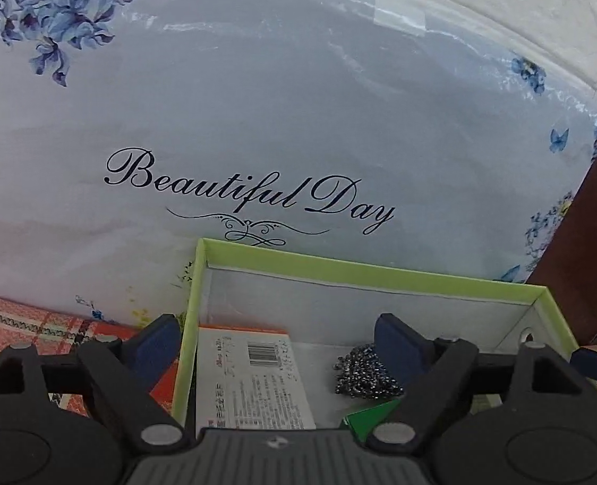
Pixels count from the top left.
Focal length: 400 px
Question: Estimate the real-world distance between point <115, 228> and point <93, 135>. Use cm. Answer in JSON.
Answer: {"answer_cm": 6.4}

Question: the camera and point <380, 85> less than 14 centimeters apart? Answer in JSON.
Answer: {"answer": false}

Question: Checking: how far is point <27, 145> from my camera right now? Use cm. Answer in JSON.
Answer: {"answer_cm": 18.4}

